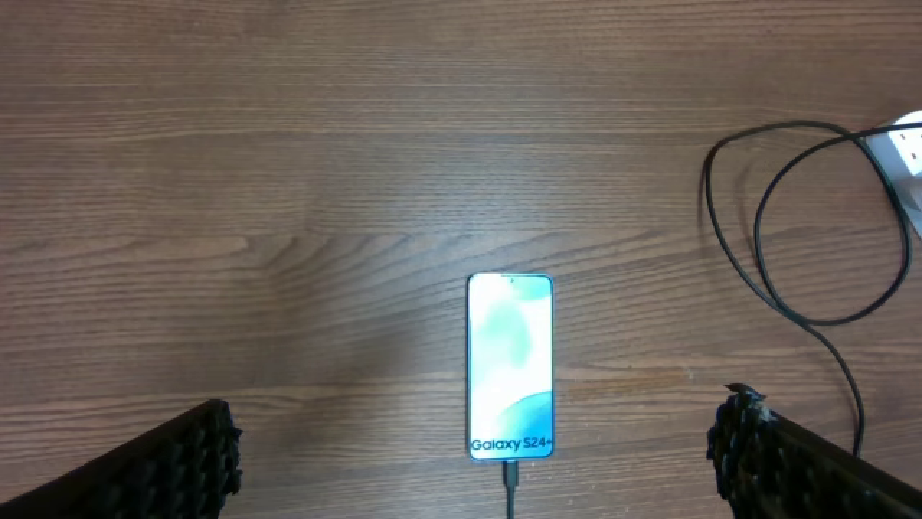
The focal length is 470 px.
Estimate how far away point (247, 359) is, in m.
0.38
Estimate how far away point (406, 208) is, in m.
0.41
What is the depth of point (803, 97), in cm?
48.4
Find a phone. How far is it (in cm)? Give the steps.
Location: (510, 297)
Edge pixels: (511, 274), (511, 459)
Apparent size = 459 - 274 = 185 px
Real size ≈ 15.7 cm
Depth = focal length * real size / apparent size = 470 * 15.7 / 185 = 39.9 cm
